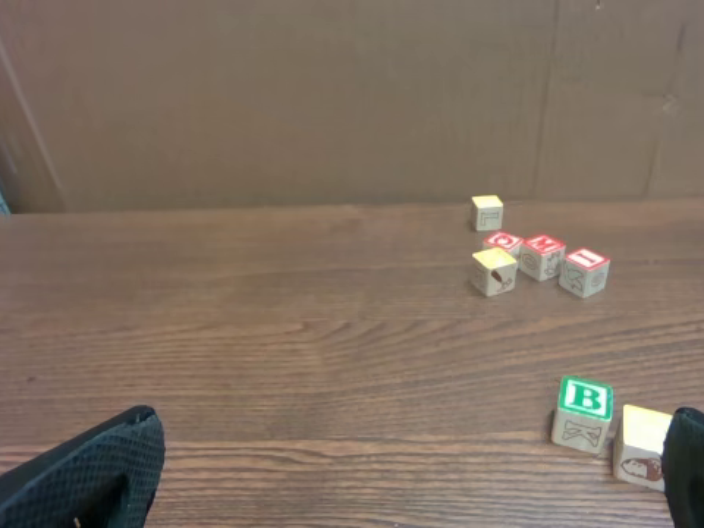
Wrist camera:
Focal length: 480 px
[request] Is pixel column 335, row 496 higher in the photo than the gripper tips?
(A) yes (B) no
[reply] B
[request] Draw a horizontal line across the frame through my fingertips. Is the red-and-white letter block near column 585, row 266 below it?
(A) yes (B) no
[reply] B
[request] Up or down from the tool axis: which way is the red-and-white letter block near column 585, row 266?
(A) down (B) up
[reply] A
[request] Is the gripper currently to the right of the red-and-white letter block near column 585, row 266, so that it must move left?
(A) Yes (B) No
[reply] B
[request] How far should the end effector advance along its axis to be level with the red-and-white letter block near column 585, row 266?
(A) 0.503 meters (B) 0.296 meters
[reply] B
